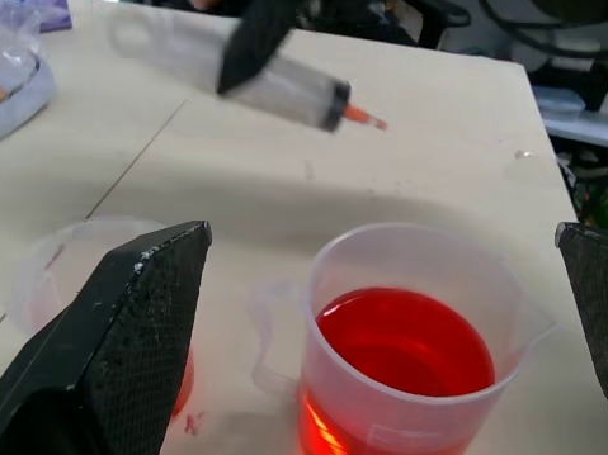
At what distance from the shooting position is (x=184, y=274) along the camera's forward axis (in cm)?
8.8

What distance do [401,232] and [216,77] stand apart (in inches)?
5.00

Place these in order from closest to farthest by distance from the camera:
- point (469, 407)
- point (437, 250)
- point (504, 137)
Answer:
point (469, 407) → point (437, 250) → point (504, 137)

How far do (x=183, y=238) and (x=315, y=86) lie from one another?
20.8 cm

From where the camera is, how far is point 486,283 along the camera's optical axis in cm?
22.1

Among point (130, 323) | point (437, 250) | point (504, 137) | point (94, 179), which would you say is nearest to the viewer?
point (130, 323)

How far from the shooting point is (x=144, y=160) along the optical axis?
1.390 ft

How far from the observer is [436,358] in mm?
235

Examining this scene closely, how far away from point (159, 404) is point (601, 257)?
0.249 feet

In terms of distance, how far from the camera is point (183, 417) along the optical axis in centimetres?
25.5

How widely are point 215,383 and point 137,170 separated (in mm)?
211

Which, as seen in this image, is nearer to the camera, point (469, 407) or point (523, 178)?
point (469, 407)

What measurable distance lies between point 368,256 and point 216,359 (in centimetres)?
10.5

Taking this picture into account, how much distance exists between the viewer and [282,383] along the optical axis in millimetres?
273

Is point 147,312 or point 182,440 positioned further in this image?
point 182,440

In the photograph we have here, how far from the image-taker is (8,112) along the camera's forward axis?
436mm

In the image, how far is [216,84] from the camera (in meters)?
0.268

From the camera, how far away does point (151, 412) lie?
0.246 feet

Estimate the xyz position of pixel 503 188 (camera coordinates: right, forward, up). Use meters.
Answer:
(0.173, 0.423, 0.034)

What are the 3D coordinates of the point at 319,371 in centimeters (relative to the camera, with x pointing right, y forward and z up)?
(0.6, 19.0, -5.4)

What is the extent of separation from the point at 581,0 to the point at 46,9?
1.852ft

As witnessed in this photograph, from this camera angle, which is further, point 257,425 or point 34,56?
point 34,56

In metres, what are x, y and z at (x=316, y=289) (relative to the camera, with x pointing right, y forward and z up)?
(0.006, 0.215, -0.026)
